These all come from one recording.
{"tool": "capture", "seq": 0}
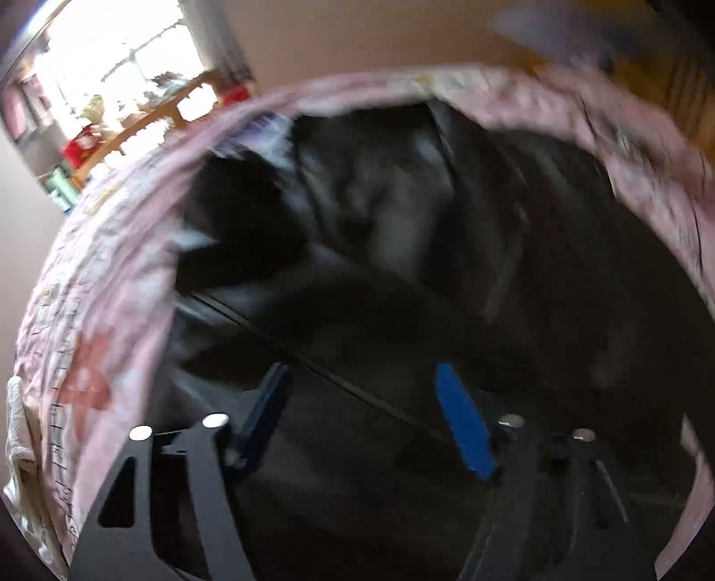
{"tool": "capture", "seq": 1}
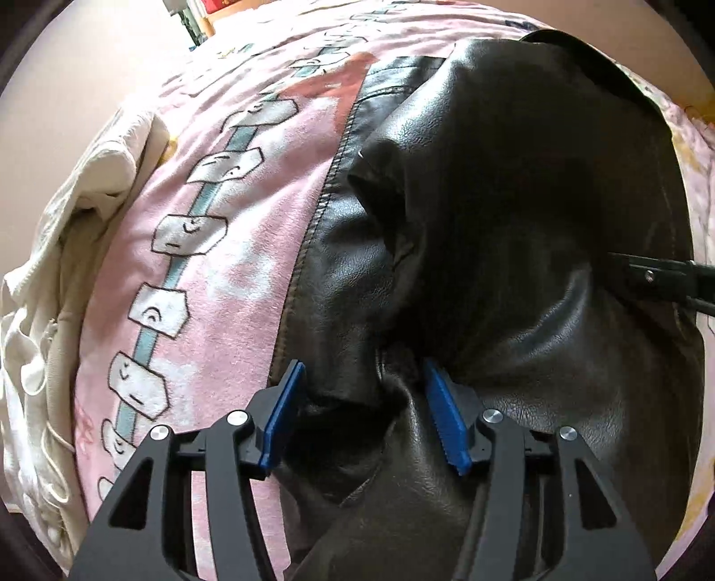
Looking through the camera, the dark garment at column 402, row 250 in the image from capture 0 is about 200 millimeters away.
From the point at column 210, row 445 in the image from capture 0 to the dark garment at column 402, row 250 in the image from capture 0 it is 174 millimeters.
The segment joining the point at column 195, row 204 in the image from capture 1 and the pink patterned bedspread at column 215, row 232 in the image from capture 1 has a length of 43 millimeters.
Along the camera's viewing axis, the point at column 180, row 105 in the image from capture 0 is 855 millimeters out.
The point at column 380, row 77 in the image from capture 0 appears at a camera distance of 402 millimeters.
